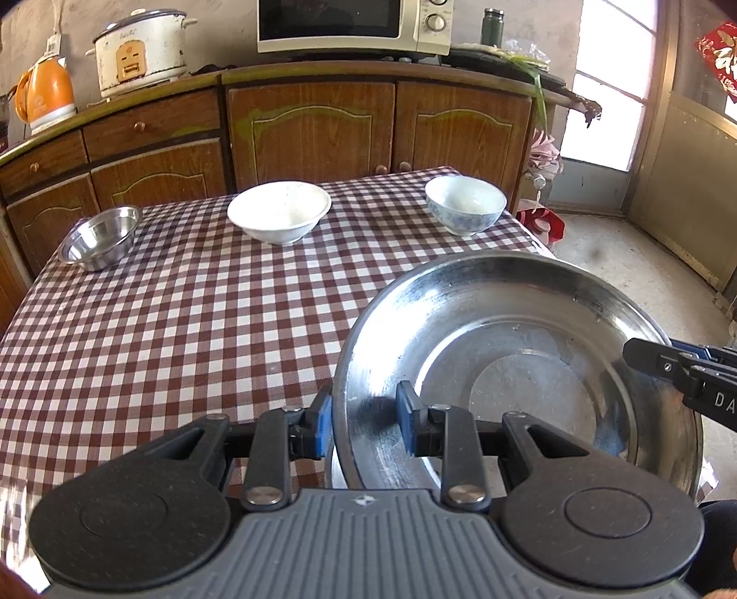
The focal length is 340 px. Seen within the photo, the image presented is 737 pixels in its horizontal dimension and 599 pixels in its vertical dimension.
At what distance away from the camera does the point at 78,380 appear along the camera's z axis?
281 millimetres

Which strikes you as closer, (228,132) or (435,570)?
(435,570)

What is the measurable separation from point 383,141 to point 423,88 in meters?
0.158

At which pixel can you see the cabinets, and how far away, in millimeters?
(313, 134), 675 millimeters

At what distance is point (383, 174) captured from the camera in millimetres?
754

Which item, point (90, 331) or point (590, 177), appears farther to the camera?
point (590, 177)

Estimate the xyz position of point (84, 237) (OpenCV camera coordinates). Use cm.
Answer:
(-49.2, -13.3, 43.2)

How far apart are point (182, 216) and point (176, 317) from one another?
0.906 feet

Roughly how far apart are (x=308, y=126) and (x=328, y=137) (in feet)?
0.166

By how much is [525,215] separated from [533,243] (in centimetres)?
72.4

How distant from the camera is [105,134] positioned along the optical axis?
1.768ft

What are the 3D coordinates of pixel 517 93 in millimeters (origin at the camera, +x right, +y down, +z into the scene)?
(371, -545, 661)

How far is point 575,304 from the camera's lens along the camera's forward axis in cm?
19.4

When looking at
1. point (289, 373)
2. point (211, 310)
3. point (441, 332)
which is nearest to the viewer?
point (441, 332)

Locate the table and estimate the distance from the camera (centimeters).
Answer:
(184, 300), 38.1 centimeters

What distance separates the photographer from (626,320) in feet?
0.570

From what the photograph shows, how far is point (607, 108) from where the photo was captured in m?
1.297

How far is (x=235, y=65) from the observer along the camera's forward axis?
85.1 cm

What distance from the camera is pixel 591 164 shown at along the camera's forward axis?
152.2 centimetres
